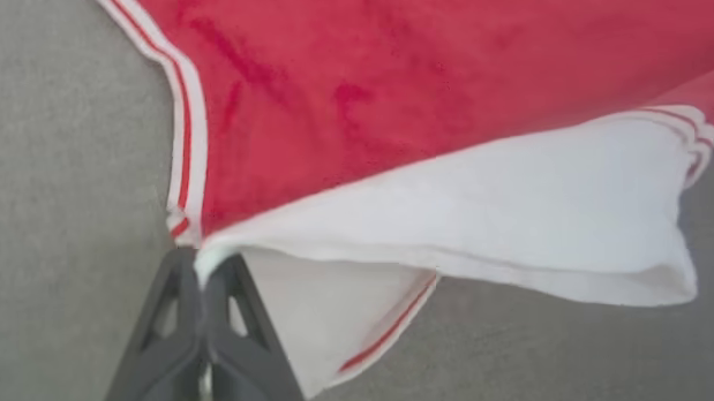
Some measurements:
From the lens, pixel (314,31) is about twenty-eight centimetres away.
Seen from the camera, pixel (368,97) lies at a depth of twenty-seven centimetres.
In camera coordinates, pixel (204,29) has a depth of twenty-seven centimetres.
For pixel (65,179) versus pixel (607,358), the deeper object is pixel (607,358).
The depth of pixel (2,16) is twenty-six centimetres.
The distance from the camera to pixel (633,383) comes out to twenty-six centimetres.
